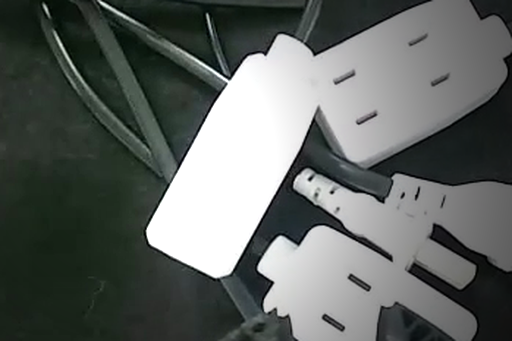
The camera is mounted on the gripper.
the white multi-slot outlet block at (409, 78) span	0.06 meters
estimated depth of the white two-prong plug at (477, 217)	0.17 meters
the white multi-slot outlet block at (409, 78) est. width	0.03 meters
